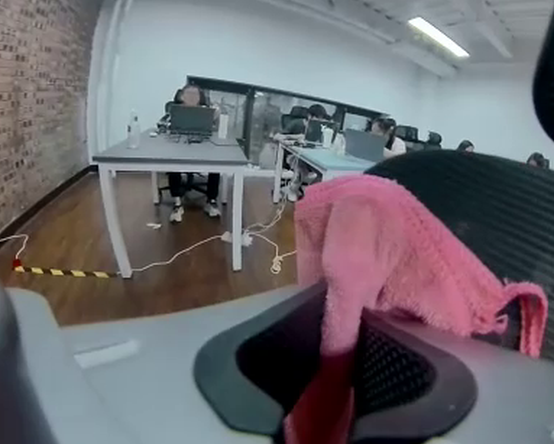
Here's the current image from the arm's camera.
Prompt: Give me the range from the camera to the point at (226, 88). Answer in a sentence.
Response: The point at (226, 88) has a depth from the camera of 2.76 m.

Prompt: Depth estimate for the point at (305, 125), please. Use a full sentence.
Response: The distance from the camera to the point at (305, 125) comes out to 2.11 m.

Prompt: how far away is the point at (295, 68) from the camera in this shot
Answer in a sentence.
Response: The distance from the camera to the point at (295, 68) is 2.65 m.

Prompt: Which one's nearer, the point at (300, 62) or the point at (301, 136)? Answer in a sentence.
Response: Comparing the point at (300, 62) with the point at (301, 136), the nearer to the camera is the point at (301, 136).

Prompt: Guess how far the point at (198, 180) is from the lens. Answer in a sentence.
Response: Measured from the camera, the point at (198, 180) is 2.42 m away.

